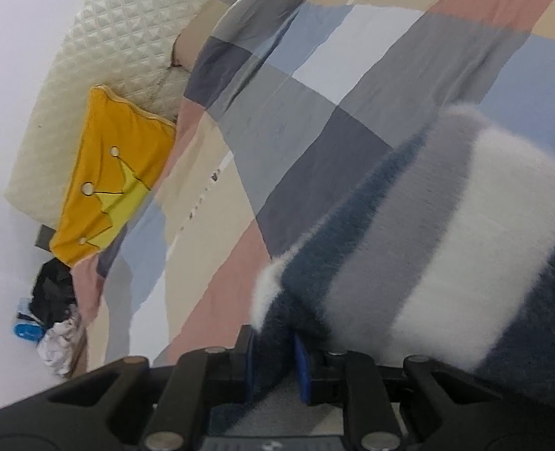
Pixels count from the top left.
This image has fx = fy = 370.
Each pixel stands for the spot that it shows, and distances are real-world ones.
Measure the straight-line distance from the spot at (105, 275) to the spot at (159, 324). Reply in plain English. 0.510m
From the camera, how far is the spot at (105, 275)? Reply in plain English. I'd say 0.996m.
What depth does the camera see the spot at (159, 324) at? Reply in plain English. Approximately 0.587m.
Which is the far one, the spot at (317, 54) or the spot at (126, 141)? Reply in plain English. The farther one is the spot at (126, 141).
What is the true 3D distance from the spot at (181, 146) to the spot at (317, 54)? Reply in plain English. Around 0.474m.
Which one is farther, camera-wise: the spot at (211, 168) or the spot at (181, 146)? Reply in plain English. The spot at (181, 146) is more distant.
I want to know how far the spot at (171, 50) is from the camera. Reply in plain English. 1.045m from the camera.
